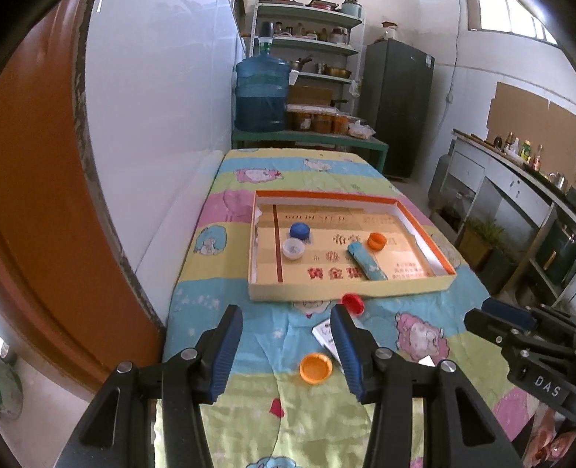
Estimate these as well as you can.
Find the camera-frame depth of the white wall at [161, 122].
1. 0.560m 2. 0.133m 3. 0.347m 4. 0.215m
4.
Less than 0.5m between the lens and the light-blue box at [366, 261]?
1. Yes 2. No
1.
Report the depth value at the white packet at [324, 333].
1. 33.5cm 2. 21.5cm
2.
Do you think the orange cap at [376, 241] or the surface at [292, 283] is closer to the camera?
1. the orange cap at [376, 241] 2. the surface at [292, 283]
2.
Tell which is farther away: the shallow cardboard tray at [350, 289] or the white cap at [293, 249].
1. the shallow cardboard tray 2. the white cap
2.
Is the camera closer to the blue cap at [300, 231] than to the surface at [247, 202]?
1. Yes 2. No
1.
